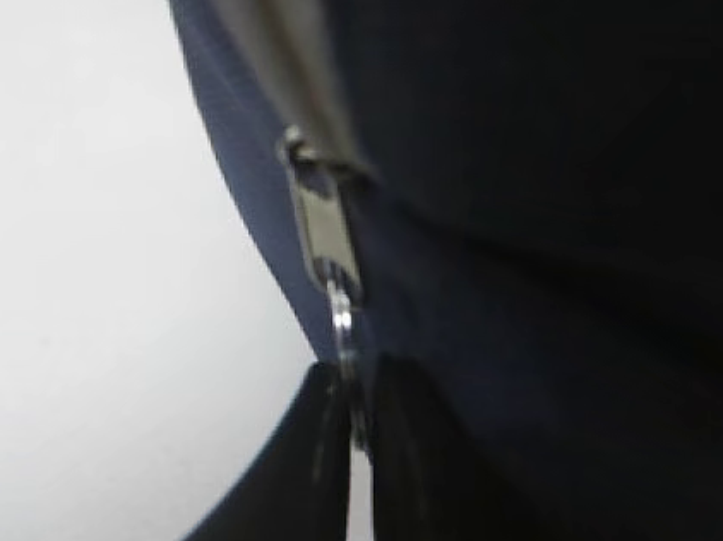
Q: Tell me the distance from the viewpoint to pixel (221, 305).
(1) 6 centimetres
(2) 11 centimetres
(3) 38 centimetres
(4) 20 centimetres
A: 4
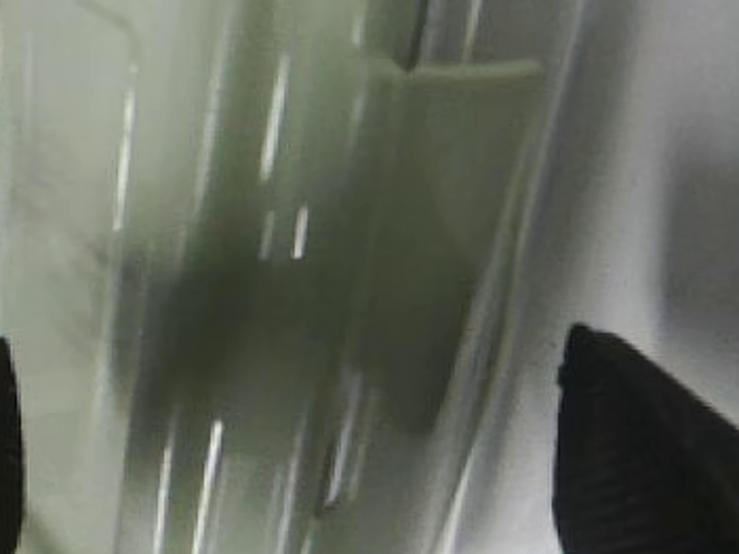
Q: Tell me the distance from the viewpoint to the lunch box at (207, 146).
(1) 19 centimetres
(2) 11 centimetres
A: 2
